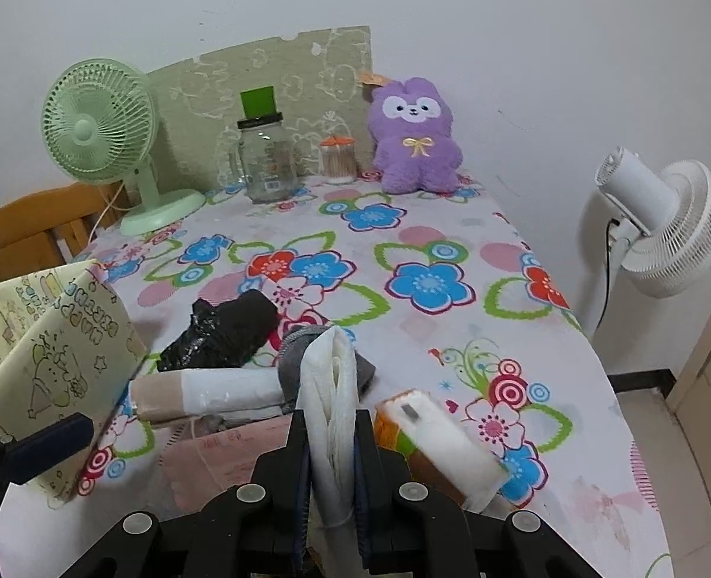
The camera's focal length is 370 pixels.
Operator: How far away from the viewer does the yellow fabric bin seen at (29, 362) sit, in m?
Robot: 0.147m
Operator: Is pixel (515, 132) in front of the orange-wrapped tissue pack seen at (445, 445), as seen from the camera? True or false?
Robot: False
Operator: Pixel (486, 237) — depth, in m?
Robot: 0.403m
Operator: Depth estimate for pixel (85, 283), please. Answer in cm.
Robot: 20.8cm
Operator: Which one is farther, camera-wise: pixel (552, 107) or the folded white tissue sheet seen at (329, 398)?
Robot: Pixel (552, 107)
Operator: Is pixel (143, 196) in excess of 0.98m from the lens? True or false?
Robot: False
